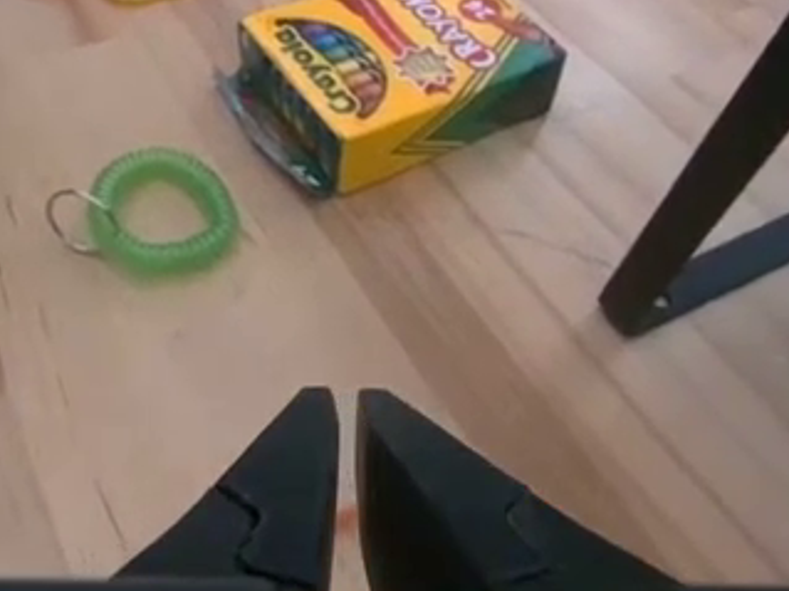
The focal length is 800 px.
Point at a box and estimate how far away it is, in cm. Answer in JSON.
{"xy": [399, 65], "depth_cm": 27.9}
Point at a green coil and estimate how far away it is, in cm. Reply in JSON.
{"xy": [147, 166], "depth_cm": 27.6}
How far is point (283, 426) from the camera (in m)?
0.091
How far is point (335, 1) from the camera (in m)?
0.299
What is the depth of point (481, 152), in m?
0.293
